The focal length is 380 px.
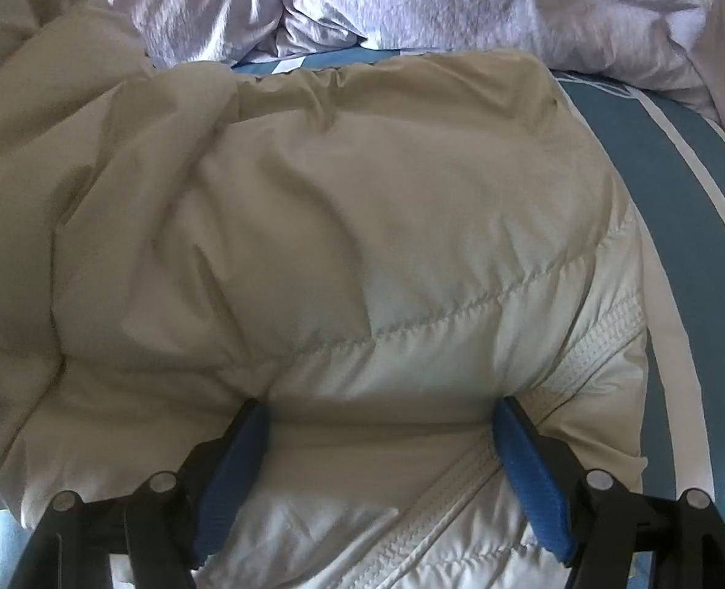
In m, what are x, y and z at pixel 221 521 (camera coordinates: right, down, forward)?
(-0.033, 0.051, 0.070)

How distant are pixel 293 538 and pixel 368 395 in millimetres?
49

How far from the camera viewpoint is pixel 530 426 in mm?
91

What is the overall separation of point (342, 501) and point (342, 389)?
32 mm

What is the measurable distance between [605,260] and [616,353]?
3.1cm

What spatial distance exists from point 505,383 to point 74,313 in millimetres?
134

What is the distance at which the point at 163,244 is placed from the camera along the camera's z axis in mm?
104

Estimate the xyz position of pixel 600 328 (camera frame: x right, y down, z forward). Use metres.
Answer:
(0.074, 0.010, 0.101)

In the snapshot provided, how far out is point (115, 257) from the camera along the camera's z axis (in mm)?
94

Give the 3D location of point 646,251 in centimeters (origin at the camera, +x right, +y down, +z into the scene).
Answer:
(17.3, -3.0, 18.2)

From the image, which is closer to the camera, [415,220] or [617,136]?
[415,220]

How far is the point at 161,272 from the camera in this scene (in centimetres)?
10.2

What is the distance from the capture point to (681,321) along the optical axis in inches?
6.10

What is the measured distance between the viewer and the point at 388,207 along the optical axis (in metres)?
0.11

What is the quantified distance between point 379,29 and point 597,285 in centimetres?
35.5

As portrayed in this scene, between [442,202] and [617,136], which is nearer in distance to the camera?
[442,202]

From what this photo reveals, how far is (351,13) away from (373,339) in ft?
1.21

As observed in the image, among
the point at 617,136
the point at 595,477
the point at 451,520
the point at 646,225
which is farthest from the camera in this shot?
the point at 617,136

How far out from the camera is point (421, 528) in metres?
0.09

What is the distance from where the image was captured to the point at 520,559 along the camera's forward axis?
0.269 ft

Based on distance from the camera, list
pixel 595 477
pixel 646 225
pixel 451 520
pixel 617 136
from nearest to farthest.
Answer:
pixel 595 477
pixel 451 520
pixel 646 225
pixel 617 136

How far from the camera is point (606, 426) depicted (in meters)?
0.09

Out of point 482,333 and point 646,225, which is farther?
point 646,225
